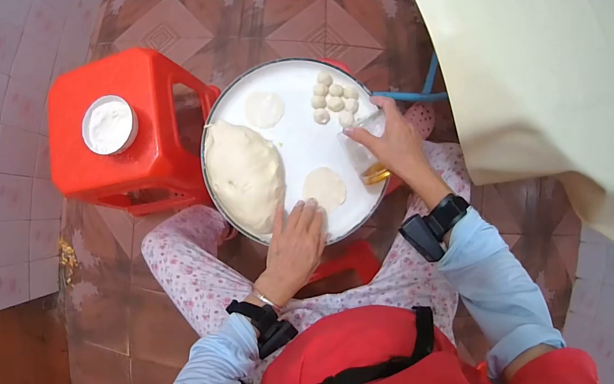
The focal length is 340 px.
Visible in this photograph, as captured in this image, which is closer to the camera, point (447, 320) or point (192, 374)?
point (192, 374)

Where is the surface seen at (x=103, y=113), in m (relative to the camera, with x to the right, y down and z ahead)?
(-0.379, -0.148, 0.542)

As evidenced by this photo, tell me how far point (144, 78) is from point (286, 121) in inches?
11.97

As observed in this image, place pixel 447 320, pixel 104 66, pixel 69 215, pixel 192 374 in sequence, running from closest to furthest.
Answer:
1. pixel 192 374
2. pixel 447 320
3. pixel 104 66
4. pixel 69 215

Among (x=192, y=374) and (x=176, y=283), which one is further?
(x=176, y=283)

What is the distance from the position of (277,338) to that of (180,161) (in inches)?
16.73

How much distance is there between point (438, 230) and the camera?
0.42m

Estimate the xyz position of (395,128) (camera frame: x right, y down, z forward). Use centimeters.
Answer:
(12.5, -8.6, 45.9)

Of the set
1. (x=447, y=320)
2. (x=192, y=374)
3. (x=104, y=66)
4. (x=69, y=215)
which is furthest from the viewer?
(x=69, y=215)

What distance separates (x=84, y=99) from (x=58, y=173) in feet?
0.57

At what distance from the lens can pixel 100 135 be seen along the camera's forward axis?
0.54 meters

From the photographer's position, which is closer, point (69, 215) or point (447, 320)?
point (447, 320)

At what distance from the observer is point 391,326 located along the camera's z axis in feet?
1.44

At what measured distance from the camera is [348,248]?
105.3 centimetres

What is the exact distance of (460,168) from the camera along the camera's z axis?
0.60 meters

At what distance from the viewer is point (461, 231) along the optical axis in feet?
1.31

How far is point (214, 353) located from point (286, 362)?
0.378 ft

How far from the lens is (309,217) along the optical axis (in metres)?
0.54

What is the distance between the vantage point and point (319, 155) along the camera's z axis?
0.60 metres

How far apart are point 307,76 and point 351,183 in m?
0.21

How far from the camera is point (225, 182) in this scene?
0.54m

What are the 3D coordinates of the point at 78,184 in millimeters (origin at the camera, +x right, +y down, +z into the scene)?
(-469, -12, 587)

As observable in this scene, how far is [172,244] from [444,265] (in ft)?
1.51
